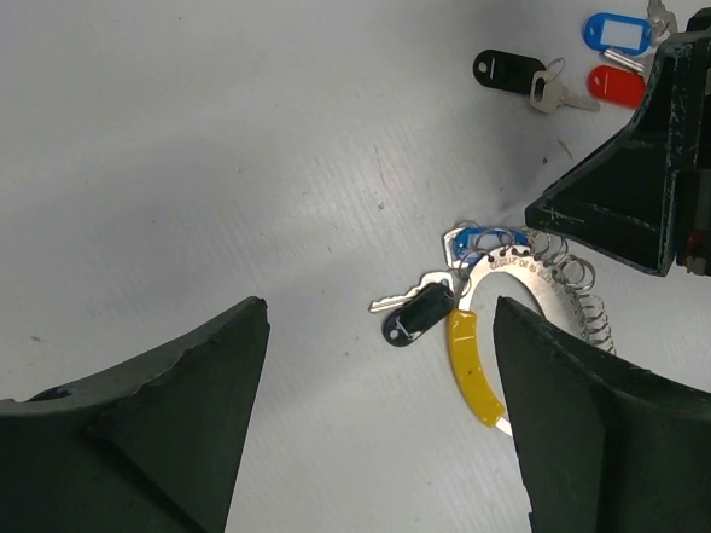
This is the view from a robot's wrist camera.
Operator: Fill the blank with right or left so the sentence is correct for the camera view: 'The gripper is not to the ___ of the blue tag located at (607, 30).'
Robot: Right.
Operator: If the black tag located at (497, 70) had been mistakenly moved to exactly where the red tag located at (611, 85) is, which way would it need to go back in the image, right or left?
Robot: Left.
Operator: If the black tag located at (497, 70) and the blue tag located at (607, 30) were packed in a box in reverse order from how the photo shows them, which side would the black tag located at (497, 70) be on, left or right?
Robot: Right.
